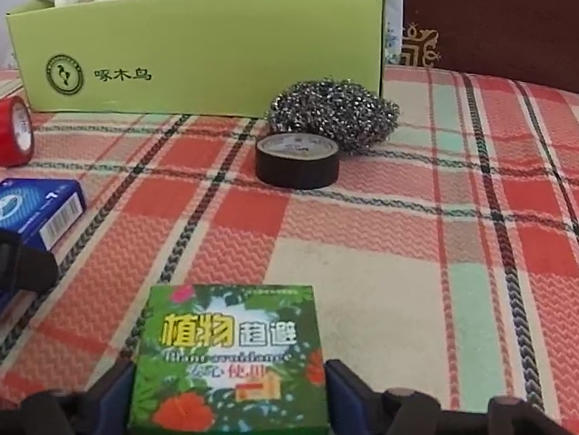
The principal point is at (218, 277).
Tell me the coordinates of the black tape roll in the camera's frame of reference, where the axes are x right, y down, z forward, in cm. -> (3.3, -4.8, 25.0)
